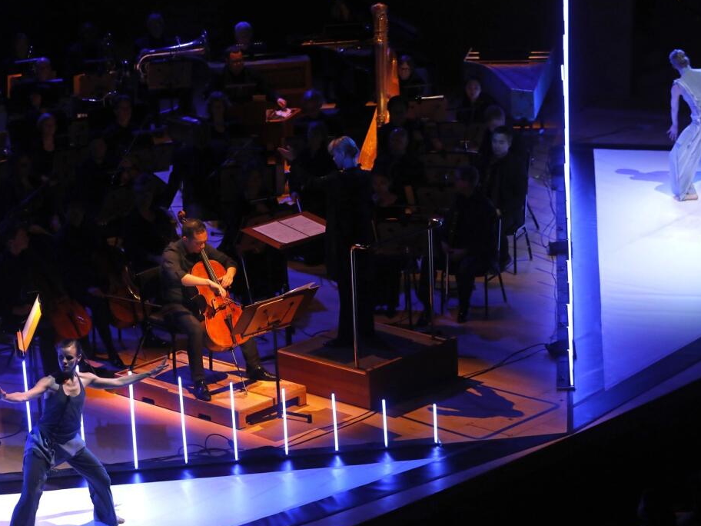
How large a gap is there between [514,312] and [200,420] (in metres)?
3.54

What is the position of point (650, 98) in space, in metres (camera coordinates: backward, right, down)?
(-31.17, 3.74, -2.06)

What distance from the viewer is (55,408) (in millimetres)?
12051

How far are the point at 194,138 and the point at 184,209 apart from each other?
38.0 inches

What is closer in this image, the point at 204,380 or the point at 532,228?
the point at 204,380

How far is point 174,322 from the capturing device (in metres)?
15.4

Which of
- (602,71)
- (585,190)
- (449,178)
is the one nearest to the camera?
(449,178)

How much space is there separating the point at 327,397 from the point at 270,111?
7.27 meters

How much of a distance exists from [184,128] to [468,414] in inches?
278

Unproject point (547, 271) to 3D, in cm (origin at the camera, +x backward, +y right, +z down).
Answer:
(-1940, 153, 7)

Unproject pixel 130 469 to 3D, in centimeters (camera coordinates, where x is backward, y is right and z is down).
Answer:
(-1345, -119, 111)

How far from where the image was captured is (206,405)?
1485 centimetres

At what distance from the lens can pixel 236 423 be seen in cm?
1453

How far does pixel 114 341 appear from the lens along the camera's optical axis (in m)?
17.4

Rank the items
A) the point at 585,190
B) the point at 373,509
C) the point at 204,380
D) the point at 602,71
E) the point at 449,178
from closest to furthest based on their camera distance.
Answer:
1. the point at 373,509
2. the point at 204,380
3. the point at 449,178
4. the point at 585,190
5. the point at 602,71

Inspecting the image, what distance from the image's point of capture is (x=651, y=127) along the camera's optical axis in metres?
28.1

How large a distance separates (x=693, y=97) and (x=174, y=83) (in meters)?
4.92

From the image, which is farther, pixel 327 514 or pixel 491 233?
pixel 491 233

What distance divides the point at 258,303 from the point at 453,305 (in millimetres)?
4171

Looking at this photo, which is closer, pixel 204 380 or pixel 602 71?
pixel 204 380

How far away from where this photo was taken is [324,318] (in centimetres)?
1773

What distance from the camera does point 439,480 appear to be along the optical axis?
1262 cm

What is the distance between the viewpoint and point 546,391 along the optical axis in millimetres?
15146
